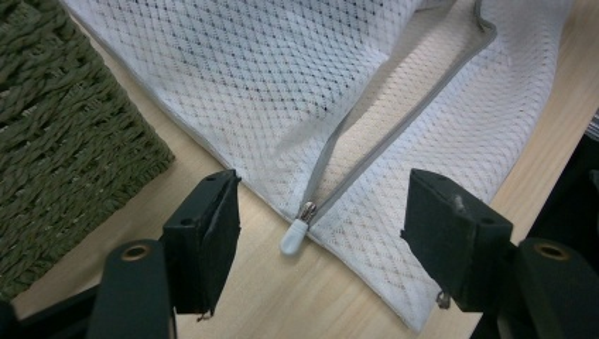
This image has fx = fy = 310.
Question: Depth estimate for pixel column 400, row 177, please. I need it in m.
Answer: 0.186 meters

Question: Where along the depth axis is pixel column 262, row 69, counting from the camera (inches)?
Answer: 7.6 inches

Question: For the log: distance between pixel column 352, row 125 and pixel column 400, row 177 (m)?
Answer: 0.046 meters

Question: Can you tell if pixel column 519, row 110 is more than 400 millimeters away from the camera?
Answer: no

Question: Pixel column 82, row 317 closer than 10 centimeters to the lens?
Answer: yes

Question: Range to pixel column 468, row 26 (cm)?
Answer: 24.8 centimeters

